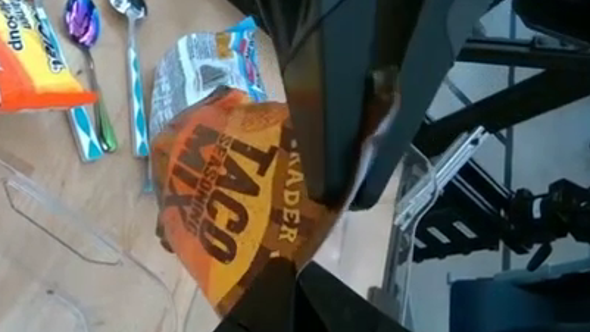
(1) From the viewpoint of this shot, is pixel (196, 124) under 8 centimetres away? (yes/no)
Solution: No
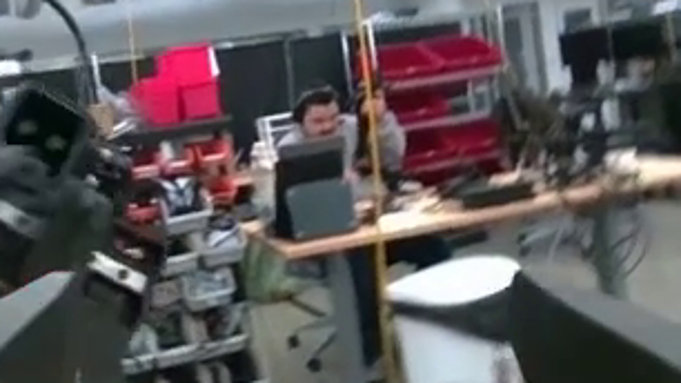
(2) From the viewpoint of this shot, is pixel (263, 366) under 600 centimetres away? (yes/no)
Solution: Yes
